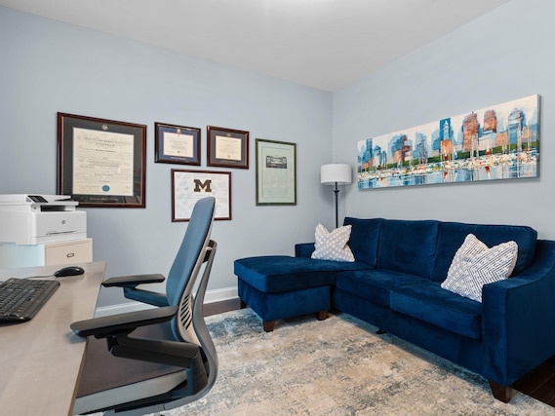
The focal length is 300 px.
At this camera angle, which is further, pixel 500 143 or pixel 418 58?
pixel 418 58

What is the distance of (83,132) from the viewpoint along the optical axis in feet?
8.92

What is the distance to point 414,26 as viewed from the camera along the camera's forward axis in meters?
2.60

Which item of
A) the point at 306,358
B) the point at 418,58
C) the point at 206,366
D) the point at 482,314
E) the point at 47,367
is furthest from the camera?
the point at 418,58

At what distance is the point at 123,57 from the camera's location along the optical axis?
113 inches

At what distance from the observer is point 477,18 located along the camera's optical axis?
8.07ft

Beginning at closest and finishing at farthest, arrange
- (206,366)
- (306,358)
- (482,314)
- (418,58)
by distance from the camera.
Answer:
(206,366) → (482,314) → (306,358) → (418,58)

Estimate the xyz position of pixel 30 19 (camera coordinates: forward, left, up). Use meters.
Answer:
(2.54, 2.03, 1.55)

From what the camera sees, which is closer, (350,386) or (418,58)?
(350,386)

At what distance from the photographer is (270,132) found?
366 centimetres

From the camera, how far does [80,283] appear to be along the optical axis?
125cm

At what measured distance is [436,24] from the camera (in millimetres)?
2565

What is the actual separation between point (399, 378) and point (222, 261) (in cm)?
212

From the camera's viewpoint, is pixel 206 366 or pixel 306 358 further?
pixel 306 358

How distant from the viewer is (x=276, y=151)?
3.69m

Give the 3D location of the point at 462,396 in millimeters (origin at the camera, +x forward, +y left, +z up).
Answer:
(1620, -1038, -1052)

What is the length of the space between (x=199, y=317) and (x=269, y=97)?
10.0ft

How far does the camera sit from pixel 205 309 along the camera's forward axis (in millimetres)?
3083

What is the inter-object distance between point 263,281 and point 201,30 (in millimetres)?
2305

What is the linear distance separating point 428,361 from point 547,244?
1161 mm

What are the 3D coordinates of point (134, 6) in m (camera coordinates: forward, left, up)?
(2.42, 1.14, 1.61)

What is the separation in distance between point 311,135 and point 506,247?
265 cm

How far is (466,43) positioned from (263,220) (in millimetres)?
2657
